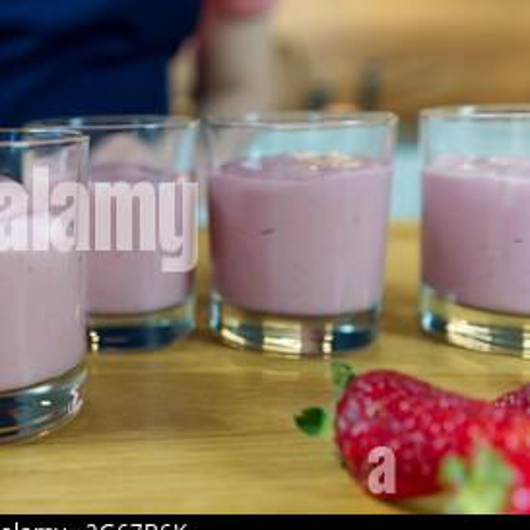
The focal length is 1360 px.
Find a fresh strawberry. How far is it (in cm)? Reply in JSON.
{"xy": [402, 430], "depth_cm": 39.7}
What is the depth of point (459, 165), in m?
0.549
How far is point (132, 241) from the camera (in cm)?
54.6
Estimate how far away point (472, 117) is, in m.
0.540
